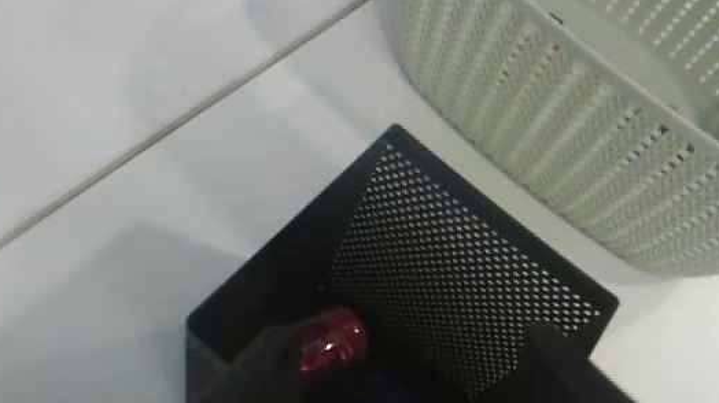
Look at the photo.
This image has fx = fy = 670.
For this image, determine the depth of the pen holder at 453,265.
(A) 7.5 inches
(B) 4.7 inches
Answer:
A
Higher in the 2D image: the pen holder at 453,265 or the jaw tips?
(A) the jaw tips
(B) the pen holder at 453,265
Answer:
B
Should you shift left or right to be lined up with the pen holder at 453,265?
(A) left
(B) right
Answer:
B
